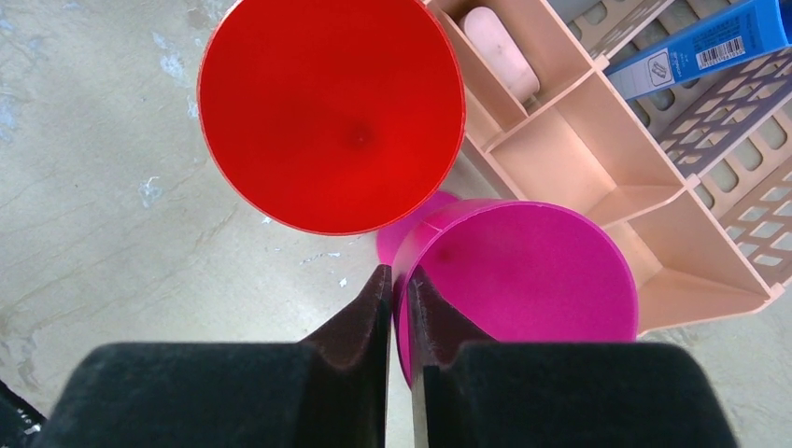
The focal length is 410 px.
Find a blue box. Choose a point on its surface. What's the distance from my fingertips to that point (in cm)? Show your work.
Where the fingertips would meet: pixel (399, 272), depth ~ 15.0 cm
Blue box: pixel (696, 47), depth ~ 16.3 cm
Ahead = object depth - fingertip depth = 16.3 - 15.0 = 1.3 cm
Right of the fingertips ~ 12.1 cm
Down from the fingertips ~ -9.0 cm
Total distance = sqrt(ahead**2 + right**2 + down**2) = sqrt(1.3**2 + 12.1**2 + (-9.0)**2) = 15.1 cm
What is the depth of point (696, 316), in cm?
24.7
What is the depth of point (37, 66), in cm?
27.4
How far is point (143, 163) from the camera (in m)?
0.284
